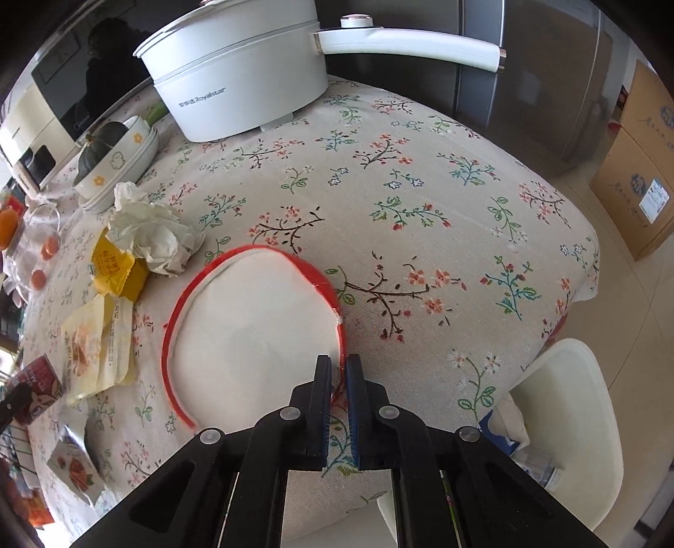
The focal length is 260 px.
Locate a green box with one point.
not in frame
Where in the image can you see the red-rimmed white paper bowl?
(253, 325)
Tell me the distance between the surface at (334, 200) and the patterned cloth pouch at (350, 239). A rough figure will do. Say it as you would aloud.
not in view
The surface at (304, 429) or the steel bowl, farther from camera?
not visible
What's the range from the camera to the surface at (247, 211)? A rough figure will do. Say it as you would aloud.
nineteen centimetres
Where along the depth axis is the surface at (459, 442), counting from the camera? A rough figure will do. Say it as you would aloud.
six centimetres
